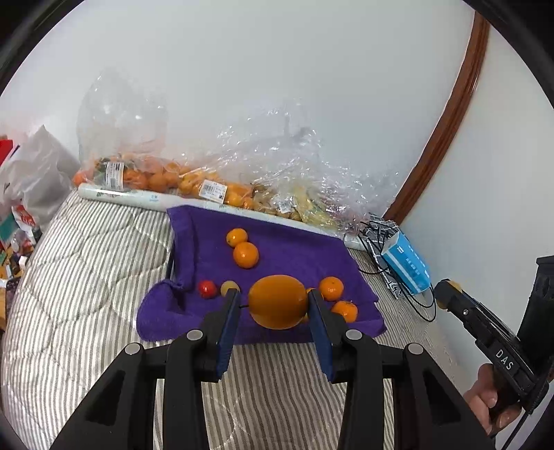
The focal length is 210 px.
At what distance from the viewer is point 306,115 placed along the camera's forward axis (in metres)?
0.442

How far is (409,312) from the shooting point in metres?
0.419

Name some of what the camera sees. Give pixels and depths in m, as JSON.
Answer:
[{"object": "small orange", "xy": [330, 288], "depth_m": 0.336}, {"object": "large orange", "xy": [277, 301], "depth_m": 0.107}, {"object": "purple towel", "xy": [294, 249], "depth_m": 0.418}]

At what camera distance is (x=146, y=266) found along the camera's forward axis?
26.8 cm

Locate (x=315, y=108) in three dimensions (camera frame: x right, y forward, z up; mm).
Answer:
(101, 435, 318)

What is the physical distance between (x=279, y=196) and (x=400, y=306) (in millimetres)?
388

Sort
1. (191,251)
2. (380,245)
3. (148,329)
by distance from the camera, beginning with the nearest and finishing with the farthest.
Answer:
(148,329)
(191,251)
(380,245)

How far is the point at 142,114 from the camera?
24.3 cm

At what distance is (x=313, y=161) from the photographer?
0.471m

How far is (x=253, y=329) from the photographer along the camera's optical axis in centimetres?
23.2

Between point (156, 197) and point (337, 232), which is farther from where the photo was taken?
point (337, 232)

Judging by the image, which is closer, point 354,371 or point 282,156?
point 354,371

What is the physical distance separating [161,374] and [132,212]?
360mm

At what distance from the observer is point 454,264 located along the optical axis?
0.486 metres

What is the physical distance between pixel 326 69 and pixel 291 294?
0.511m

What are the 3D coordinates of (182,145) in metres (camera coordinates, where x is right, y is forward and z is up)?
(-0.204, 0.411, 0.213)

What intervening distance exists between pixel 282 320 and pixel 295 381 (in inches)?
7.22

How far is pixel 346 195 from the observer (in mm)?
490
